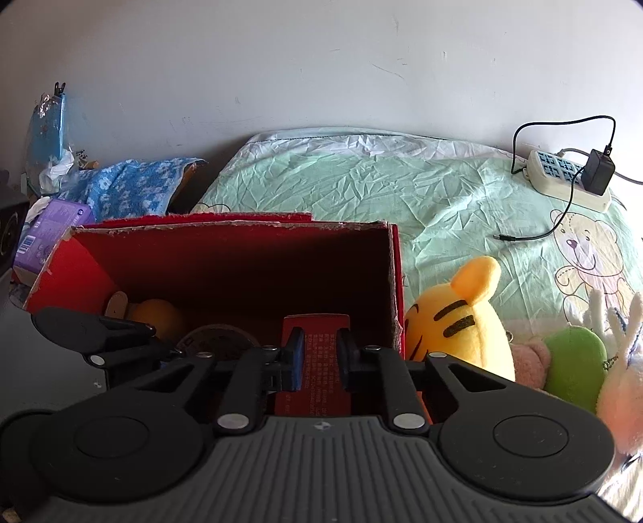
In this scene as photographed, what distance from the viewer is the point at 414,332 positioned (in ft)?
0.523

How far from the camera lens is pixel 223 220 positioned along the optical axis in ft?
0.628

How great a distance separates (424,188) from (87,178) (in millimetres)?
804

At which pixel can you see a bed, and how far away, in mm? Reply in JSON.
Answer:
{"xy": [402, 181], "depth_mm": 419}

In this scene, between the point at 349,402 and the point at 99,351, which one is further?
the point at 349,402

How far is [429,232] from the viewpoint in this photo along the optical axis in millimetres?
349

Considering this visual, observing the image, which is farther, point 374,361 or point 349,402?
point 349,402

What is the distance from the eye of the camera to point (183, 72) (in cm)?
46.7

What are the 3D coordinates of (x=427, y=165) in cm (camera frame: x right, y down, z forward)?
(16.3, -15.1, 43.8)

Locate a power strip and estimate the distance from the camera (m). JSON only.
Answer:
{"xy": [562, 177], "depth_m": 0.360}

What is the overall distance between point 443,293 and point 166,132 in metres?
0.688

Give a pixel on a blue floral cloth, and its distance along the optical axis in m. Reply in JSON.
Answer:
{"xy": [128, 189], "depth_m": 0.508}

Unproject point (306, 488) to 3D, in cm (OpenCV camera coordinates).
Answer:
(-0.3, 3.7, 3.9)

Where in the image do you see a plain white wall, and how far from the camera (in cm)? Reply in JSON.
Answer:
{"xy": [321, 60], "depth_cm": 42.2}

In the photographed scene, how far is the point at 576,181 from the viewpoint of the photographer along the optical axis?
0.351 m

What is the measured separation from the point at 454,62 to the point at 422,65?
0.180ft

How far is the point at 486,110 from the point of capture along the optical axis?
0.416 m

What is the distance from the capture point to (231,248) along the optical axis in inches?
8.19

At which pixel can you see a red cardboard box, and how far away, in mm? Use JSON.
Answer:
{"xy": [396, 274], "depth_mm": 155}

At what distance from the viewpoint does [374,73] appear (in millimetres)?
422

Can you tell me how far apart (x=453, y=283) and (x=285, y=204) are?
28.4 centimetres

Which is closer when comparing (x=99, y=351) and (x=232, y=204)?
(x=99, y=351)
